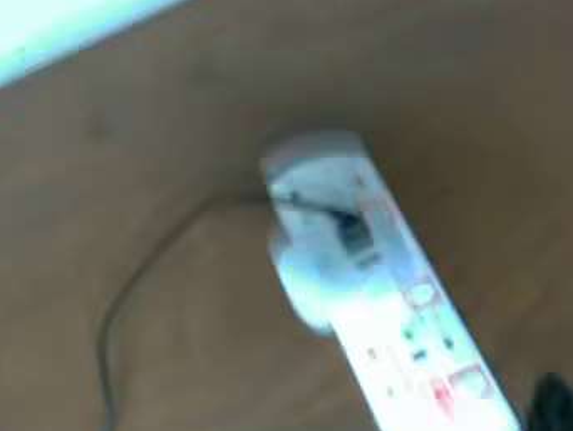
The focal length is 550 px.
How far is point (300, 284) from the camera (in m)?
0.288
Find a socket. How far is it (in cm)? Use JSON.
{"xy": [382, 321], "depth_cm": 30.2}
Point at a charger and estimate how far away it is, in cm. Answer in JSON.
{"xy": [352, 235], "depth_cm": 28.7}
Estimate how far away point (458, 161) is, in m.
0.353
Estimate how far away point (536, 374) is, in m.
0.298
